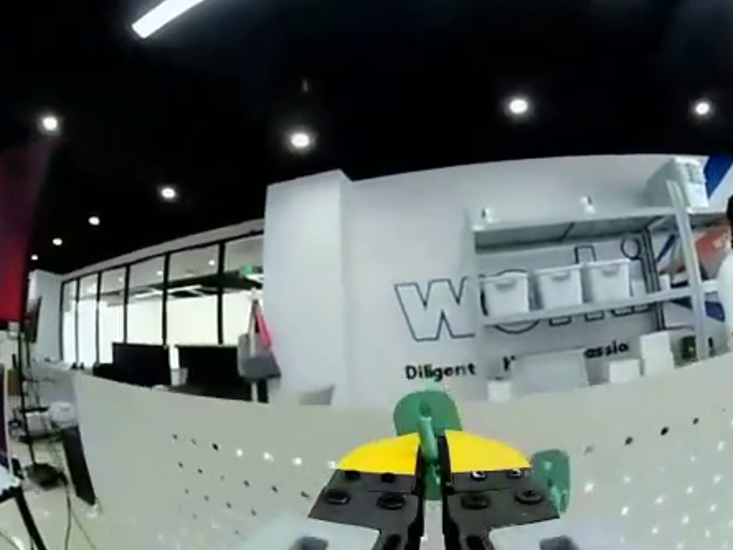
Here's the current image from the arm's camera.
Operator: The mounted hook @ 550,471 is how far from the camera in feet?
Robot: 0.5
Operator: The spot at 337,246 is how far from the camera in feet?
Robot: 8.7
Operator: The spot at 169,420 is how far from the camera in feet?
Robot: 0.8
